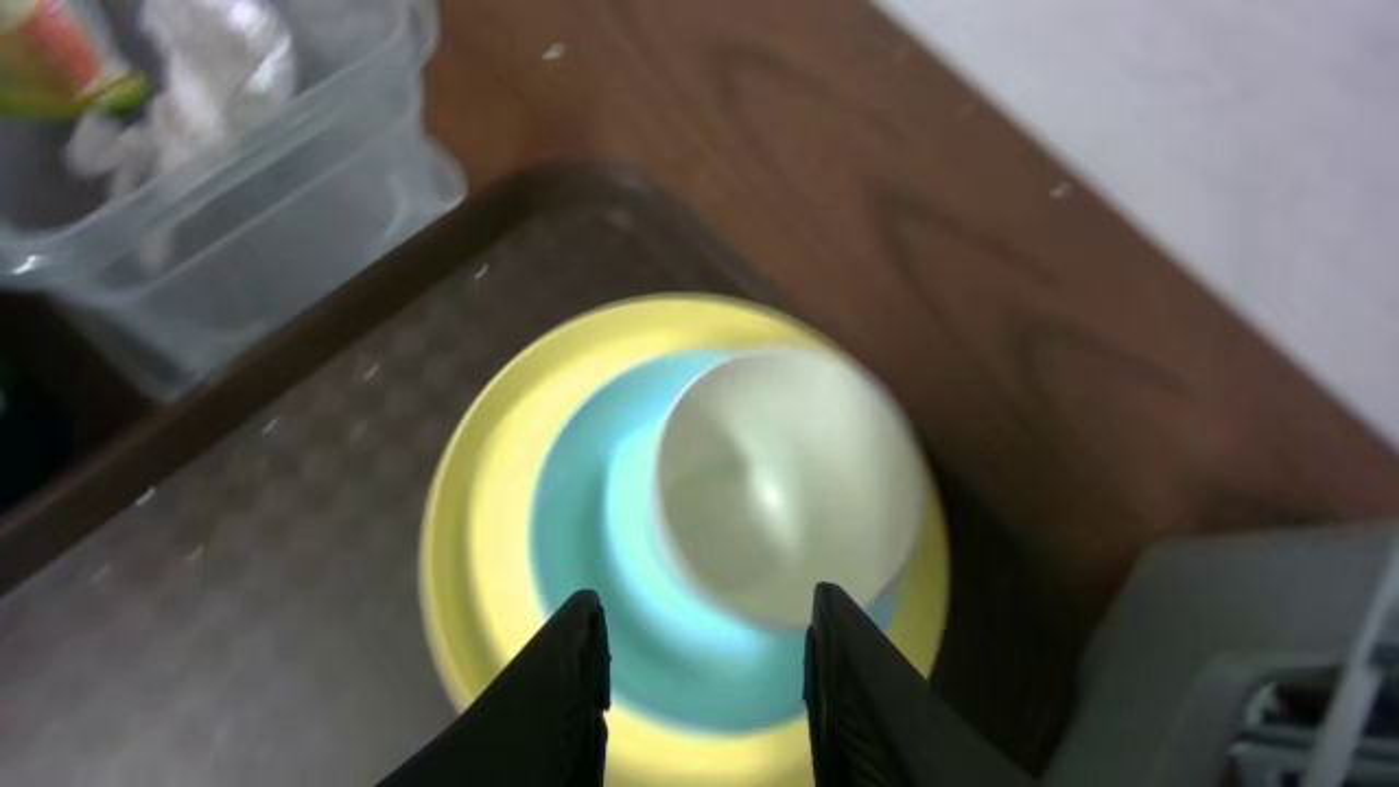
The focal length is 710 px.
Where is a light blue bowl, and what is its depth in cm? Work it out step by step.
Pixel: (707, 667)
Edge pixels: (609, 383), (702, 729)
Size in pixels = √((702 - 609)² + (729 - 383)²) = 358 px
Actual size ≈ 10.8 cm
Depth = focal length × actual size / size in pixels = 710 × 10.8 / 358 = 21.4 cm
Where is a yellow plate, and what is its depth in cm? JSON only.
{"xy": [484, 611], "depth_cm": 24.1}
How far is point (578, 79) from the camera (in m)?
0.34
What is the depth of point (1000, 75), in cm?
37.9
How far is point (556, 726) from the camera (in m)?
0.06
